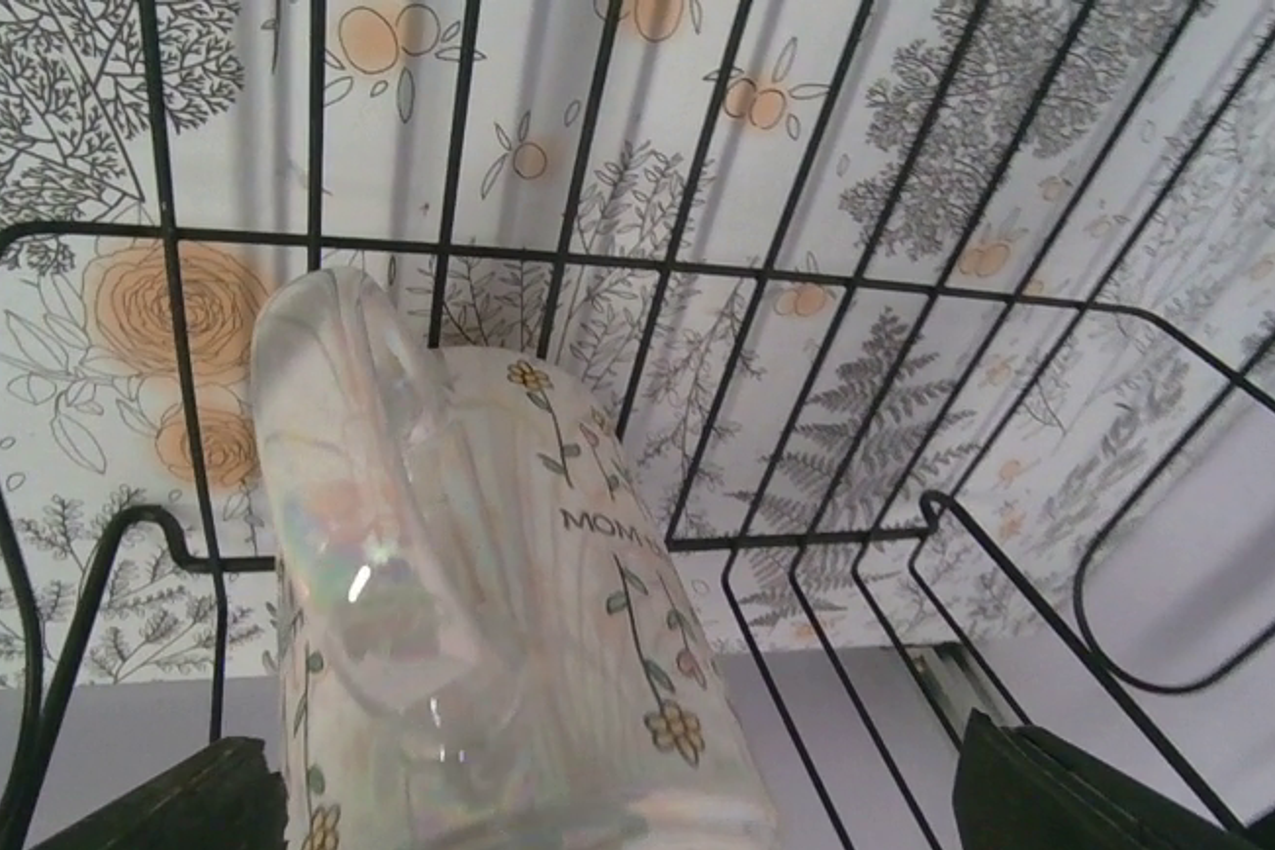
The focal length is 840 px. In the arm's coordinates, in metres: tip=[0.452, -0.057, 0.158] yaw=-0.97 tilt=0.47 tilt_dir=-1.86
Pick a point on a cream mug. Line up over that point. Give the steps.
Cream mug: at (527, 794)
Going straight down, the gripper lands at: (446, 192)
Gap right in the image ≈ -0.012 m, ignoring height (the point only appears right of the landing spot because of the viewpoint)
Gap up in the image ≈ -0.023 m
Image right, in the arm's axes = (cos(yaw), sin(yaw)) = (cos(-0.97), sin(-0.97)) = (0.565, -0.825)
Image up, in the arm's axes = (-sin(yaw), cos(yaw)) = (0.825, 0.565)
Move = gap right × image right + gap up × image up = -0.012 × (0.565, -0.825) + (-0.023) × (0.825, 0.565) = (-0.026, -0.003) m
New position = tip + move = (0.452, -0.057) + (-0.026, -0.003) = (0.426, -0.060) m
Distance to move = √((-0.026)² + (-0.003)²) = 0.026 m
Already lined up (within 0.02 m)? 0.026 ≥ 0.02, so no
